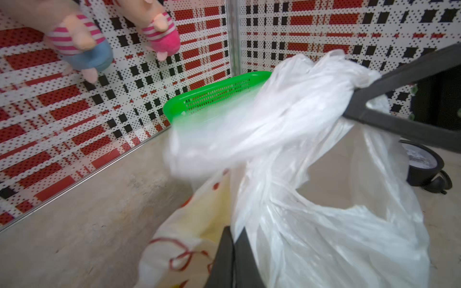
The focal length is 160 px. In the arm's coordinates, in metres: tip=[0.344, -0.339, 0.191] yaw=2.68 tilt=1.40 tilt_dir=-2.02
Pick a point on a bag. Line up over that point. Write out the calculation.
Bag: pixel (309, 96)
Going straight down, the gripper lands at: (232, 233)
Error right in the image: about 0.052 m
Error up in the image: about 0.050 m
Image right, in the arm's axes = (cos(yaw), sin(yaw)) = (cos(2.68), sin(2.68)) = (-0.895, 0.445)
Image up, in the arm's axes = (-sin(yaw), cos(yaw)) = (-0.445, -0.895)
Move = error right * image right + error up * image up = 0.052 * (-0.895, 0.445) + 0.050 * (-0.445, -0.895) = (-0.069, -0.022) m
Goal = tip + move = (0.344, -0.339) + (-0.069, -0.022) = (0.275, -0.361) m
Length of the move = sqrt((-0.069)^2 + (-0.022)^2) = 0.072 m
Lined up before moving (within 0.02 m)? 0.072 >= 0.02, so no
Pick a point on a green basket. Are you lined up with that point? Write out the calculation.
Green basket: pixel (189, 102)
Going straight down, the gripper lands at: (232, 233)
Error right in the image: about -0.135 m
Error up in the image: about 0.411 m
Image right, in the arm's axes = (cos(yaw), sin(yaw)) = (cos(2.68), sin(2.68)) = (-0.895, 0.445)
Image up, in the arm's axes = (-sin(yaw), cos(yaw)) = (-0.445, -0.895)
Move = error right * image right + error up * image up = -0.135 * (-0.895, 0.445) + 0.411 * (-0.445, -0.895) = (-0.062, -0.428) m
Goal = tip + move = (0.344, -0.339) + (-0.062, -0.428) = (0.282, -0.767) m
Length of the move = sqrt((-0.062)^2 + (-0.428)^2) = 0.432 m
Lined up (within 0.02 m)? 0.432 >= 0.02, so no
